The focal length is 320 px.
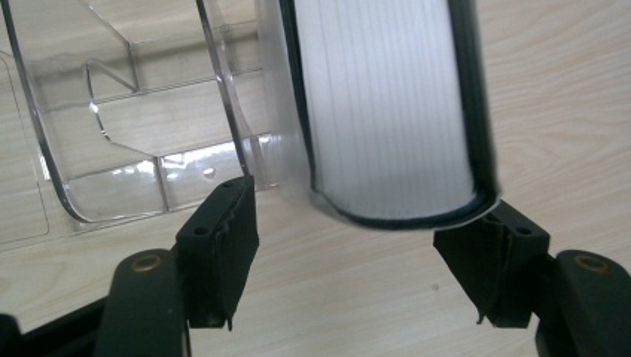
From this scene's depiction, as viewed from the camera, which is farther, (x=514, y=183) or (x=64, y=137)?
(x=514, y=183)

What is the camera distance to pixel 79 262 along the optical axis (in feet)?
0.832

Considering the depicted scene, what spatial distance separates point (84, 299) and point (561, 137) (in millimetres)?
442

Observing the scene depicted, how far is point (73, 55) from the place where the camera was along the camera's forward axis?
0.256 metres

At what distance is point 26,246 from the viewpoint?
249 millimetres

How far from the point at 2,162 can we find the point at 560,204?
1.576 ft

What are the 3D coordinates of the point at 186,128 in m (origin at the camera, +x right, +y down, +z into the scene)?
(-0.107, -0.041, 0.266)

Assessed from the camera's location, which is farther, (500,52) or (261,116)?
(500,52)

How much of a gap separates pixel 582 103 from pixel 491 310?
0.334 meters

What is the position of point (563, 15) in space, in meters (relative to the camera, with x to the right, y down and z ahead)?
(0.238, -0.157, 0.308)

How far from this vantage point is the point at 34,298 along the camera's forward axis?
0.249 metres

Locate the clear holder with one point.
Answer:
[134,118]

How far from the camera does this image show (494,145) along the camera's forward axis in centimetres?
29.7

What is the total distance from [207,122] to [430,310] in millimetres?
254

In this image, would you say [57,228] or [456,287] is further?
[456,287]

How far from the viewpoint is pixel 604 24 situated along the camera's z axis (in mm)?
313

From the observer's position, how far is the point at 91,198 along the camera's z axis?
0.839 ft

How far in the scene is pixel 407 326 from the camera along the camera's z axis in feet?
0.935

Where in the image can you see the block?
[387, 112]
